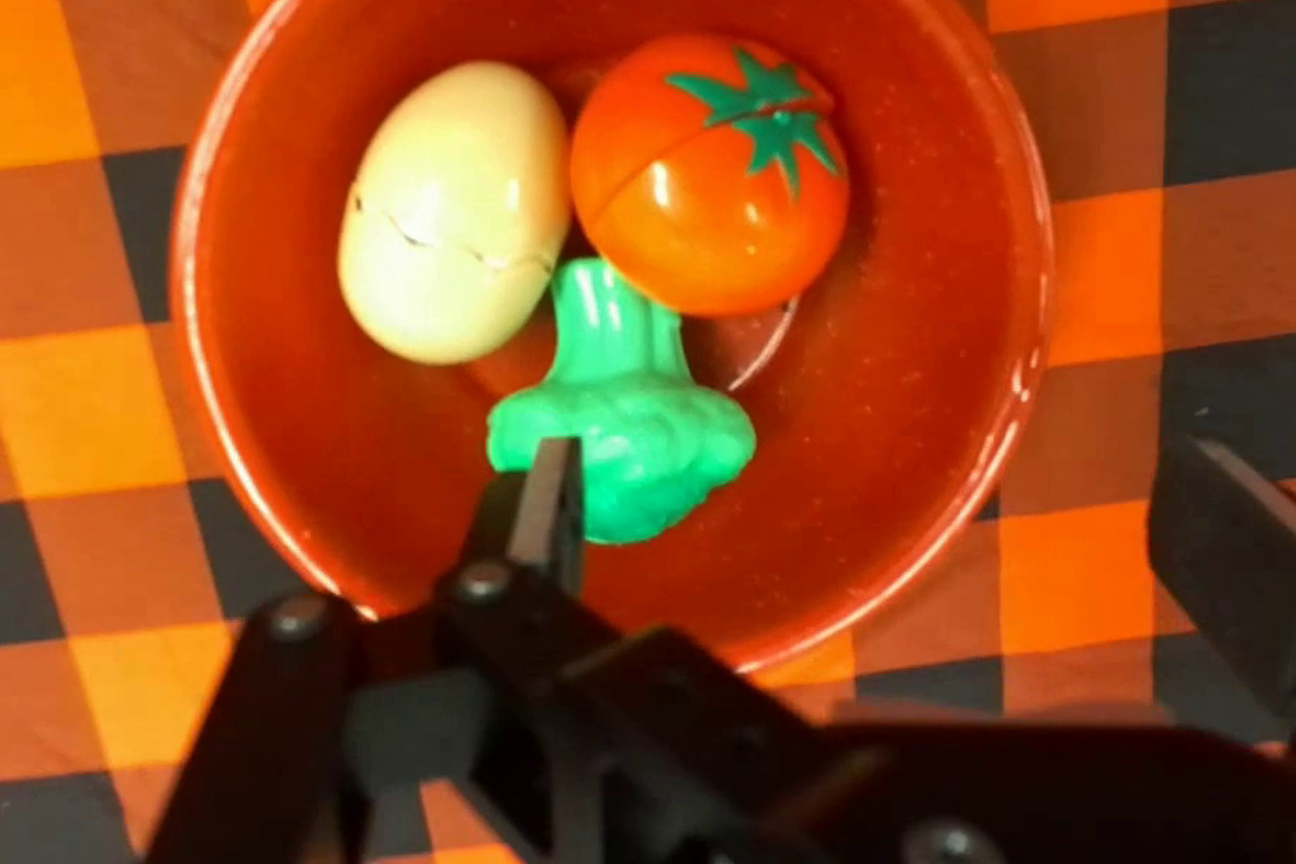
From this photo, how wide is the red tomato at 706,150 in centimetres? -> about 5 cm
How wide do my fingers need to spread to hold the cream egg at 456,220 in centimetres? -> about 4 cm
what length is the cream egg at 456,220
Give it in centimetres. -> about 6 cm
